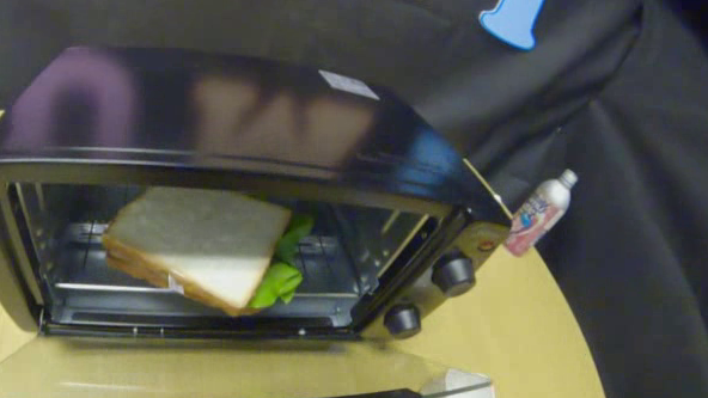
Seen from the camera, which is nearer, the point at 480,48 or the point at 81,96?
the point at 81,96

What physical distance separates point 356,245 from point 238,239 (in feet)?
0.382

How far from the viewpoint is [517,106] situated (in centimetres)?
85.7

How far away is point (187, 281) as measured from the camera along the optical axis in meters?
0.225

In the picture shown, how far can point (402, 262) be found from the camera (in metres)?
0.292

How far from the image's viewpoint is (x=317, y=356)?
1.101 ft

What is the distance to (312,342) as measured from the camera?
34.7cm

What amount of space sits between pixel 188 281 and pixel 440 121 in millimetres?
731

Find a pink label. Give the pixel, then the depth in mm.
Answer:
(537, 210), 625 mm

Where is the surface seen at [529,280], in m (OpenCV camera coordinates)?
(0.319, 0.136, 0.633)

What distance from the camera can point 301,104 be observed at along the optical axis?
282 mm

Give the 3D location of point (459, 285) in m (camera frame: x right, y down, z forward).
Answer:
(0.083, 0.068, 0.285)

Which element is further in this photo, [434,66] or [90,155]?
[434,66]

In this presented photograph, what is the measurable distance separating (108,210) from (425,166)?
26.8 centimetres

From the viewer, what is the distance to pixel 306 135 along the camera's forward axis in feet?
0.797

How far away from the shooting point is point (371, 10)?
623mm

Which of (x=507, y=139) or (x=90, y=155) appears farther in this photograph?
(x=507, y=139)

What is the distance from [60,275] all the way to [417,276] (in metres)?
0.273

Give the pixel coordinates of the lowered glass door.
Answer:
(215,383)
